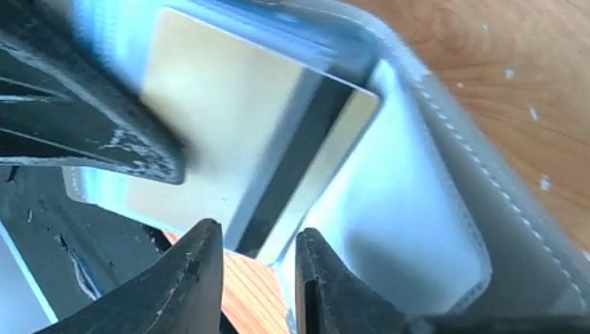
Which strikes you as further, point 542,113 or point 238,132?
point 542,113

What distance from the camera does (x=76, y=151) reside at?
158mm

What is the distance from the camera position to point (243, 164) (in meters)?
0.155

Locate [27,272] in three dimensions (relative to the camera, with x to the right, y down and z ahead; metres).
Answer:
(-0.188, 0.074, 0.394)

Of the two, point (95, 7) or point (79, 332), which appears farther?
point (95, 7)

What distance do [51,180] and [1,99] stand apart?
0.760 feet

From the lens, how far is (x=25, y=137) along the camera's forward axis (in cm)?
16.0

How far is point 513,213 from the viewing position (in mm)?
118

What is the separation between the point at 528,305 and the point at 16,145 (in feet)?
0.453

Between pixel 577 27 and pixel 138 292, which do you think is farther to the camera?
pixel 577 27

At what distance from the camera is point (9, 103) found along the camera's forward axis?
145 mm

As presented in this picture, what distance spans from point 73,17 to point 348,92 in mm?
67

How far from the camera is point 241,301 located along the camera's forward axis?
264 millimetres

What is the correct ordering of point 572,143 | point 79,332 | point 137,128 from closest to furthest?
point 79,332 < point 137,128 < point 572,143

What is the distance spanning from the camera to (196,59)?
0.132m

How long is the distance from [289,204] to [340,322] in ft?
0.271

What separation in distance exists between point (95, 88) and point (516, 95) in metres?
0.122

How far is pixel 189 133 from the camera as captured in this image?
15.1 centimetres

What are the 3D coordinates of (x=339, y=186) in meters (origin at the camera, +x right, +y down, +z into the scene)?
(0.012, 0.005, 0.151)

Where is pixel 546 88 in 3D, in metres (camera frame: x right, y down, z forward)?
(0.074, -0.023, 0.170)

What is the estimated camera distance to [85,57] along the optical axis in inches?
5.51

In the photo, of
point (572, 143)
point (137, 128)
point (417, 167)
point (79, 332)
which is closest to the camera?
point (79, 332)

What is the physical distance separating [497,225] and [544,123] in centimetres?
6.7
